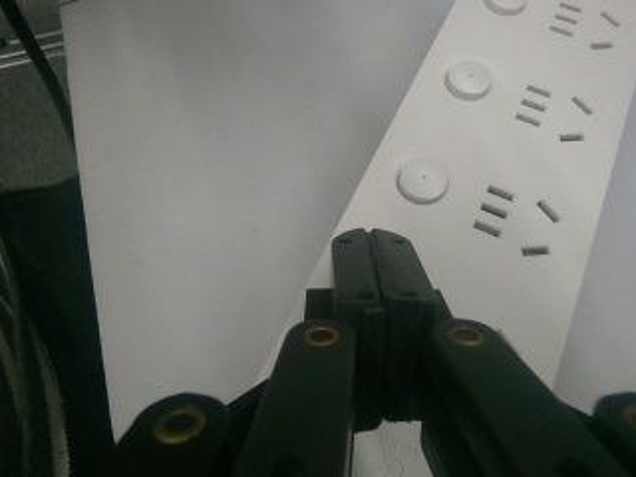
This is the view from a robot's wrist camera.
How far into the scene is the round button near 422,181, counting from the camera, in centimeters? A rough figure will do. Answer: Roughly 13 cm
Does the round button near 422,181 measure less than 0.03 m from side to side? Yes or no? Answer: Yes
